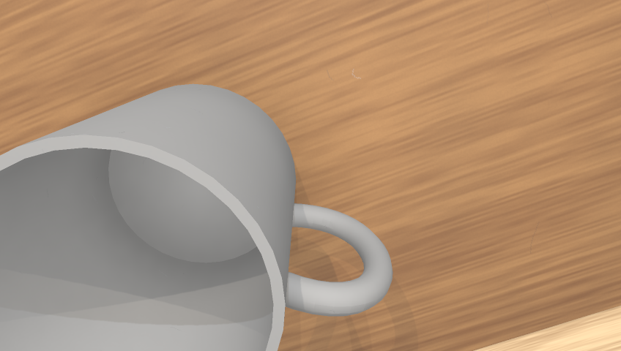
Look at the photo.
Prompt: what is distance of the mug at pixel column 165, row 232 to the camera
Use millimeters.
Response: Its depth is about 216 mm.

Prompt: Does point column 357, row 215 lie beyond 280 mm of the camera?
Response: Nope.

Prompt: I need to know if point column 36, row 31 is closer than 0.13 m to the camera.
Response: Nope.

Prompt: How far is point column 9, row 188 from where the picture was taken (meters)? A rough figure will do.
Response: It's about 0.13 m away.

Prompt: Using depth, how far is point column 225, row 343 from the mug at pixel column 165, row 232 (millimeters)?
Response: ~79 mm

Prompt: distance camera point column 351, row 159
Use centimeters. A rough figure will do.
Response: The depth is 21 cm.

